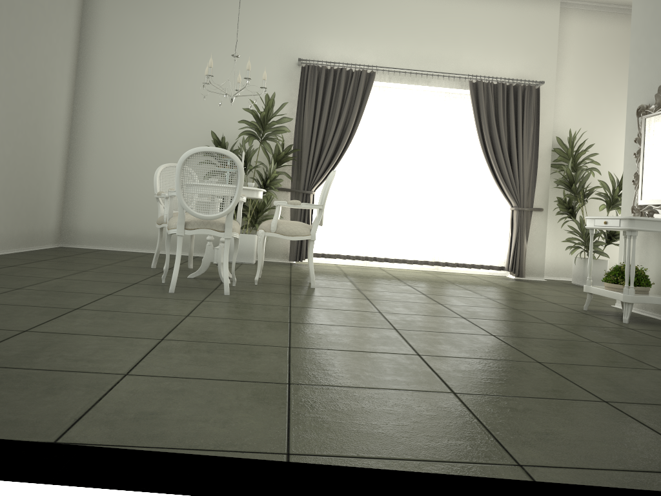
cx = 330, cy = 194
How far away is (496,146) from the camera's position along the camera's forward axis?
24.6 ft

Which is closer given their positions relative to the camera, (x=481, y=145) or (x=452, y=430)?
(x=452, y=430)

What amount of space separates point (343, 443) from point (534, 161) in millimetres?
6692

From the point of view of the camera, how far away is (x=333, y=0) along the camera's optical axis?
7674 mm

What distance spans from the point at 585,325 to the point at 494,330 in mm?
952

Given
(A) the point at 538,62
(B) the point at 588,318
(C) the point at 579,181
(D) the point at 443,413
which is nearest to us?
(D) the point at 443,413

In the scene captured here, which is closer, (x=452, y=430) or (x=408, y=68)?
(x=452, y=430)

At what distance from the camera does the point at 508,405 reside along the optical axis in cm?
202

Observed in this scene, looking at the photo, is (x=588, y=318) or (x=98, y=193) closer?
(x=588, y=318)

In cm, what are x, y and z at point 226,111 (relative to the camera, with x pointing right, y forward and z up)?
(-137, 752, 109)

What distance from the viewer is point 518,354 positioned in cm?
288

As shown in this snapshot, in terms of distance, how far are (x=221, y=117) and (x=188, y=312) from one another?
4520 mm

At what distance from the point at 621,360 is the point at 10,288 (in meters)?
3.69

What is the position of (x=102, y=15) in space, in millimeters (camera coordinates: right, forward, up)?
(-2979, 7460, 2341)

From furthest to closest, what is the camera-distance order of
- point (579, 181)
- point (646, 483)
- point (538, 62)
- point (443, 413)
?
point (538, 62), point (579, 181), point (443, 413), point (646, 483)

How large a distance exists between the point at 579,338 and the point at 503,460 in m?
2.24

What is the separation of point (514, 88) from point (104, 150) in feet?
17.9

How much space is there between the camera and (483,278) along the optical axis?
7300 mm

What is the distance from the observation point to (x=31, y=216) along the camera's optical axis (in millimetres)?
6450

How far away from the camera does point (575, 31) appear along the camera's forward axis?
821cm

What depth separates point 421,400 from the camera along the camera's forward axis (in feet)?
6.59

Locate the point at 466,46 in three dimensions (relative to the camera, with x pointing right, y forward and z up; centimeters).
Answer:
(185, 777, 202)

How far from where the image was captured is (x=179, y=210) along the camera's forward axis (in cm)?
410
